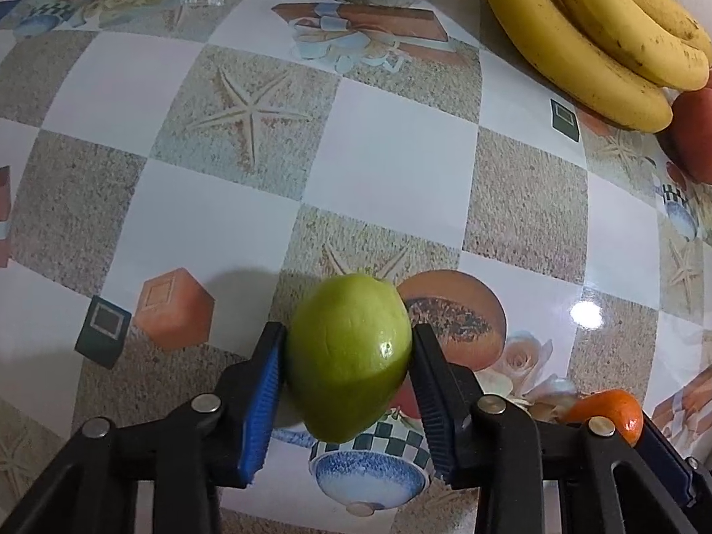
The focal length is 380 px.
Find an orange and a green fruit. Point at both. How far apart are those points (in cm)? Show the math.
Orange: at (615, 403), depth ≈ 11.0 cm
Green fruit: at (349, 342), depth ≈ 9.6 cm
Gap in the image plane ≈ 11.3 cm
Depth gap = 11.0 − 9.6 = 1.4 cm
Distance = √(gap in the image plane² + depth gap²) = √(11.3² + 1.4²) = 11.4 cm
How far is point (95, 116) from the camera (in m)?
0.139
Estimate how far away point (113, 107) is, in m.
0.141
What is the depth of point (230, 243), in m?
0.137
